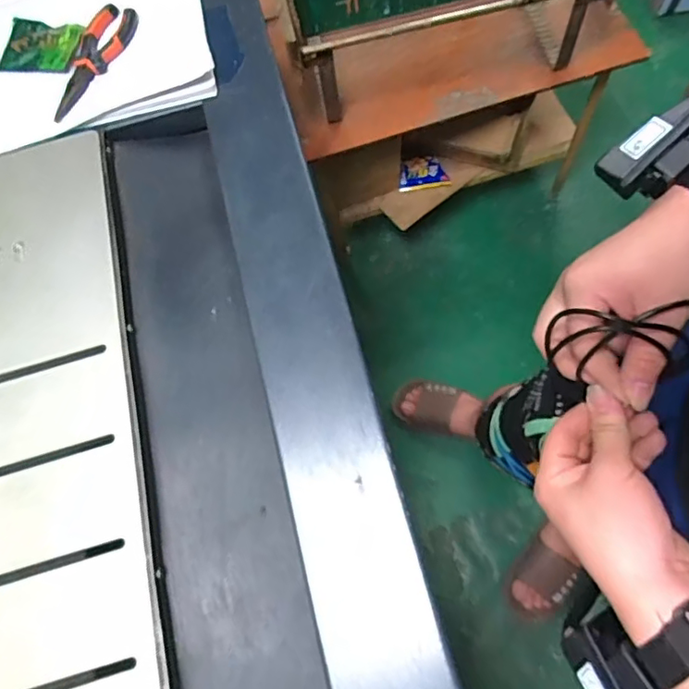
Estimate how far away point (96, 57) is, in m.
0.615
